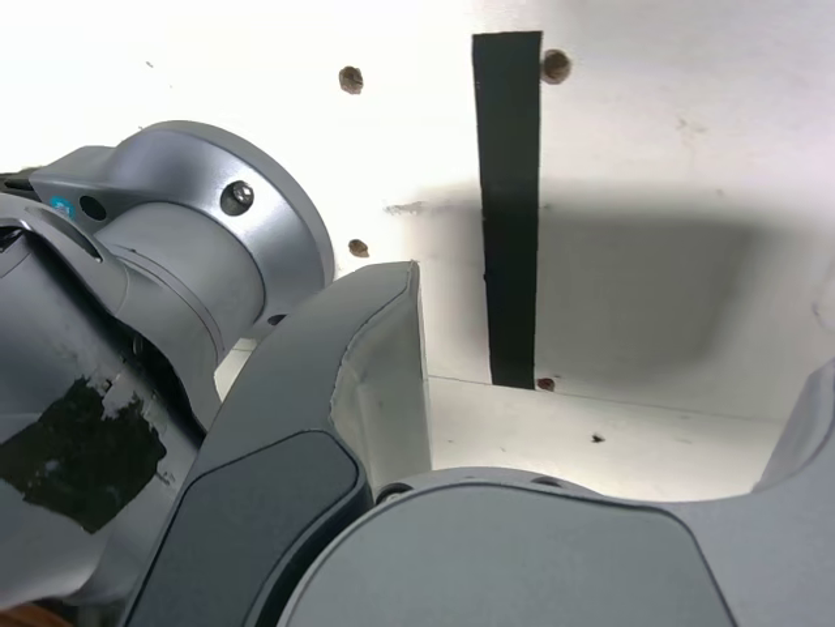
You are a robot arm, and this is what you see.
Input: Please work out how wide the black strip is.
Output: 2.0 centimetres
